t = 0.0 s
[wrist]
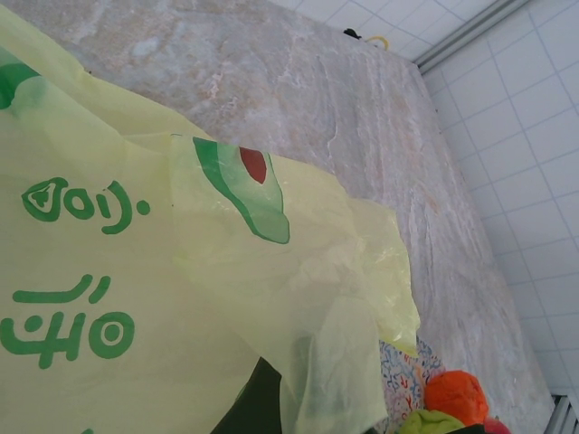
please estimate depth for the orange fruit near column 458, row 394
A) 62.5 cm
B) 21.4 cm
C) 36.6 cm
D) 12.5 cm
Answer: C) 36.6 cm
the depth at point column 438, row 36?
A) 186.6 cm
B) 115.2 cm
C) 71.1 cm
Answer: C) 71.1 cm
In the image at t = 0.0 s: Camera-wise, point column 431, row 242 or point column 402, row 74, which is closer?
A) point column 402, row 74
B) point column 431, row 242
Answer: B) point column 431, row 242
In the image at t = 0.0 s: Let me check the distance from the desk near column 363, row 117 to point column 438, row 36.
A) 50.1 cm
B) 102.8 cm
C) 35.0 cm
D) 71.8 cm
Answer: C) 35.0 cm
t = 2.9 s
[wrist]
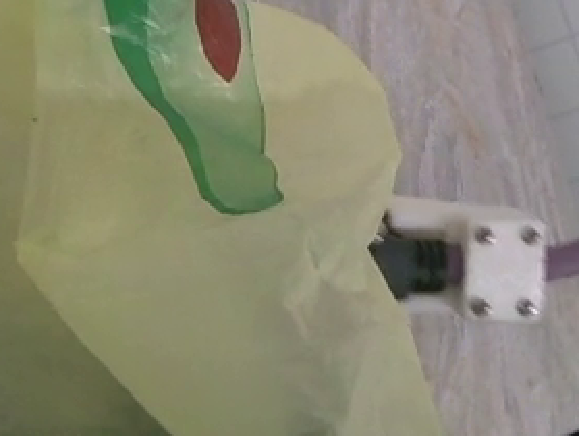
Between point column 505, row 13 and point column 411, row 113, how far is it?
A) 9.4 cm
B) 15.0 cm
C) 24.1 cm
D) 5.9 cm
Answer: C) 24.1 cm
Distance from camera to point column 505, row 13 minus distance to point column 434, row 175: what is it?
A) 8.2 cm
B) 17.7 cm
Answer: B) 17.7 cm
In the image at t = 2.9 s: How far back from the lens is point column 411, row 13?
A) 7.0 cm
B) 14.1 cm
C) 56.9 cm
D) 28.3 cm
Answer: C) 56.9 cm
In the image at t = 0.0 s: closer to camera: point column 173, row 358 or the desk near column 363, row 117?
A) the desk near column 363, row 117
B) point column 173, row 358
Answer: B) point column 173, row 358
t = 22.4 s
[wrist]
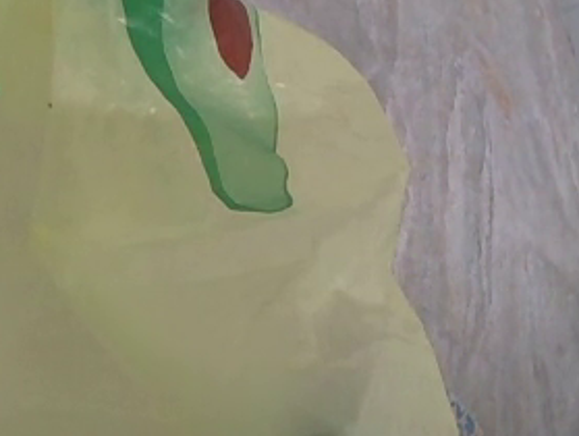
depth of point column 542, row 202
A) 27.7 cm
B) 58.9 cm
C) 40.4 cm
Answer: B) 58.9 cm
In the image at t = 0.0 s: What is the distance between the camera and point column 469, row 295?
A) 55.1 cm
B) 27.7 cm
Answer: A) 55.1 cm
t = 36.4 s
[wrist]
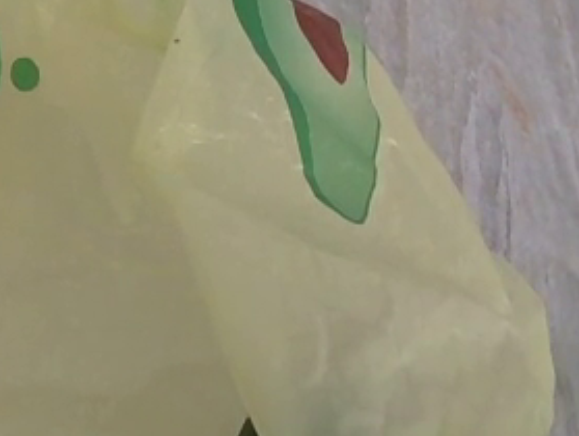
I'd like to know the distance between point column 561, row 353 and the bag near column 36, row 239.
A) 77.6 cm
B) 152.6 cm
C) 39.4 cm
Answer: C) 39.4 cm
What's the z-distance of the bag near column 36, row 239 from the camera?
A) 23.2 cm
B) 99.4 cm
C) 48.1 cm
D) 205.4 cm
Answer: A) 23.2 cm
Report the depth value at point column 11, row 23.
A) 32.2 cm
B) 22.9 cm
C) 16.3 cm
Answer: B) 22.9 cm
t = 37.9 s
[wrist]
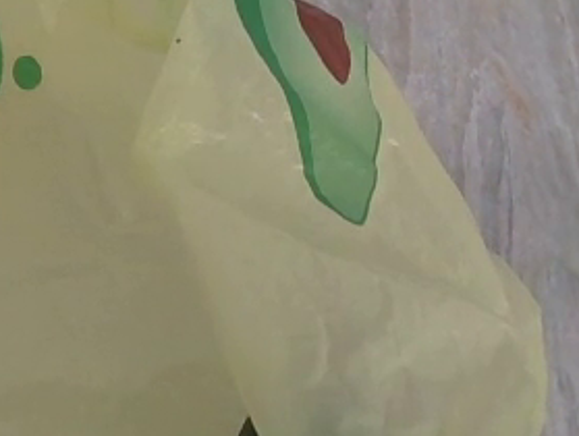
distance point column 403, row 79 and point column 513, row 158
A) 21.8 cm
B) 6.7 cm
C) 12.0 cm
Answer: C) 12.0 cm
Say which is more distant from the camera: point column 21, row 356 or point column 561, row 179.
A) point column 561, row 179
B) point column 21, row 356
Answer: A) point column 561, row 179
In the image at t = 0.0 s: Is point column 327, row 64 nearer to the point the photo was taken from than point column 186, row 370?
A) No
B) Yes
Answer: A) No
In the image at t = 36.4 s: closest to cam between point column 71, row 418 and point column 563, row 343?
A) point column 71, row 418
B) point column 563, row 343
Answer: A) point column 71, row 418
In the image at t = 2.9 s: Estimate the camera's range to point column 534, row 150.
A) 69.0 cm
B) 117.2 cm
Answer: A) 69.0 cm
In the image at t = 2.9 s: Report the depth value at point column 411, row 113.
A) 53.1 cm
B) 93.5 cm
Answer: A) 53.1 cm
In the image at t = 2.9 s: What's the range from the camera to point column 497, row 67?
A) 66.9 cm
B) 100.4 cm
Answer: A) 66.9 cm
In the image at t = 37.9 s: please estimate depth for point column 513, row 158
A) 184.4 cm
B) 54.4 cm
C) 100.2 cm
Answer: B) 54.4 cm
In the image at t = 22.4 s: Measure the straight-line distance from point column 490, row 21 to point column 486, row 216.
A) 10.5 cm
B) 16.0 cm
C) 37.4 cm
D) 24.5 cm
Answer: B) 16.0 cm
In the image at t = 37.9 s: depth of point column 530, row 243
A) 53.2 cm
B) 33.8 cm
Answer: A) 53.2 cm
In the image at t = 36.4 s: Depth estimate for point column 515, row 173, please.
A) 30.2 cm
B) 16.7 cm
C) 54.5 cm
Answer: C) 54.5 cm
